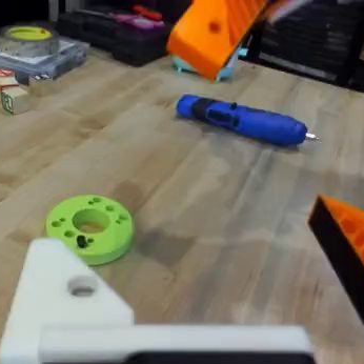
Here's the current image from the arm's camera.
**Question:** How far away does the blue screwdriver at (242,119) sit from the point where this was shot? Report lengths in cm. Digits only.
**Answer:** 58.6

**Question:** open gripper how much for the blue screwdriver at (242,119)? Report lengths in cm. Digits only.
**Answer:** 4.4

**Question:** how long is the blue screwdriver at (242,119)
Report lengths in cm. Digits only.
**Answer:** 22.8

